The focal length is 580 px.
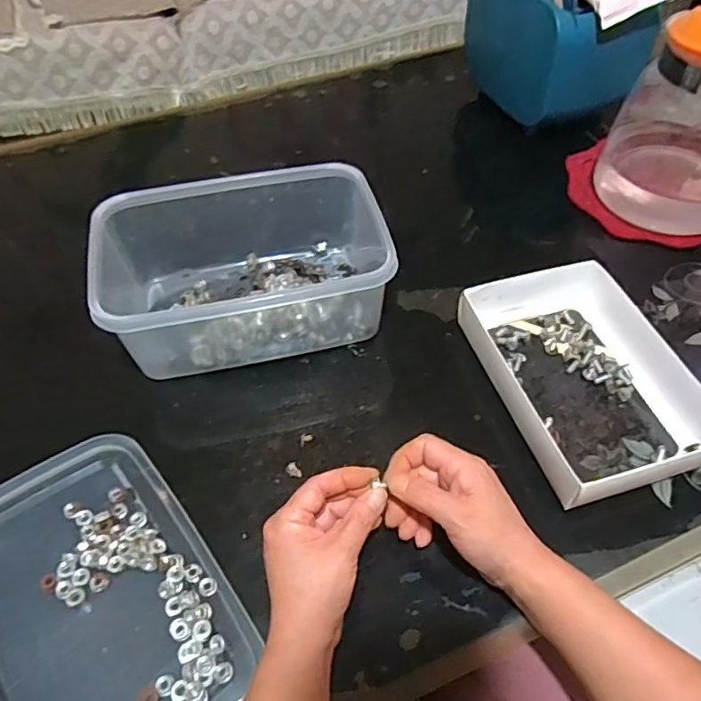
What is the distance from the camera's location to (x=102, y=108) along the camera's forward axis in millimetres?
1151

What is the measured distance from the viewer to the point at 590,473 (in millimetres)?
443

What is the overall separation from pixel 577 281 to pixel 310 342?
25.4 centimetres

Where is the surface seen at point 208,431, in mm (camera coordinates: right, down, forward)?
(-117, 68, 476)

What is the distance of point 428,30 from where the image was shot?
1.26 metres

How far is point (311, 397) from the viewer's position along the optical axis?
49.8 cm

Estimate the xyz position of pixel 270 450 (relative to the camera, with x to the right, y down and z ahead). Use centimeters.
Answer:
(-6.4, 8.2, 46.2)

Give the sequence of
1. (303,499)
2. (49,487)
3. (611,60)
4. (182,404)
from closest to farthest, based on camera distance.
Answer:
(303,499)
(49,487)
(182,404)
(611,60)

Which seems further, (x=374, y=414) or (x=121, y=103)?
(x=121, y=103)

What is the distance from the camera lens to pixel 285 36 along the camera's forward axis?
1.19 metres

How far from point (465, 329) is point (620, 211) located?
0.838 ft

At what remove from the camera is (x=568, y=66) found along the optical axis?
64.1 centimetres

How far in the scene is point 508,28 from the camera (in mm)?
683

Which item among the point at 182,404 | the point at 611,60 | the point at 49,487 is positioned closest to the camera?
the point at 49,487

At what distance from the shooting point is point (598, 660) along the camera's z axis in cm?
32.2

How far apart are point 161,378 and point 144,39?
0.86 meters

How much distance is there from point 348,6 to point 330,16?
0.129 feet

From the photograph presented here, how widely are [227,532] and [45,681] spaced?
142mm

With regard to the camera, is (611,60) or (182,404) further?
(611,60)

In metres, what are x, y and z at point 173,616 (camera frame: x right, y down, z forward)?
(-0.118, 0.177, 0.372)

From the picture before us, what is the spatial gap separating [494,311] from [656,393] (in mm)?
158

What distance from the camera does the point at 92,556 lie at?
1.305 ft

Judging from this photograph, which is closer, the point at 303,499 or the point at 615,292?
the point at 303,499
